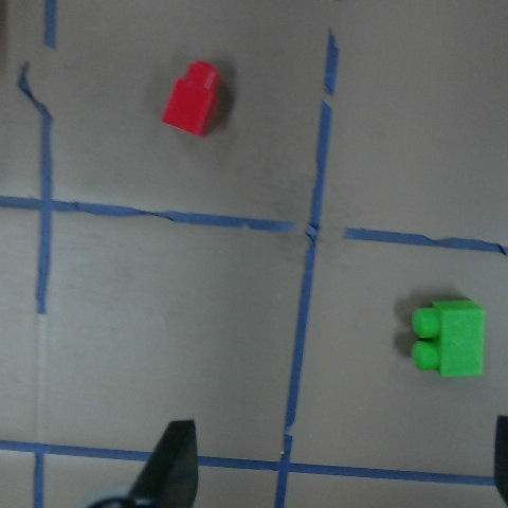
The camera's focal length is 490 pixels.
**Would you say the red block is left or right of the gripper?**
Left.

**What is the projected distance from the fingertips to the red block along the approach direction?**
25.2 centimeters.

